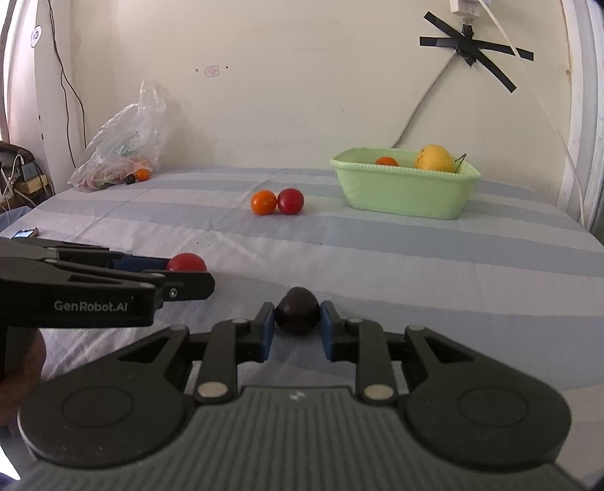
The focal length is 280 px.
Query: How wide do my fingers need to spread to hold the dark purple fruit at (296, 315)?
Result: 2.3 centimetres
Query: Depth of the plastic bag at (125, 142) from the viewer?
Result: 51.8 centimetres
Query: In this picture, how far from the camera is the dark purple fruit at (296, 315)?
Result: 13.7 centimetres
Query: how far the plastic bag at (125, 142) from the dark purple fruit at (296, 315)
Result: 60.4 centimetres
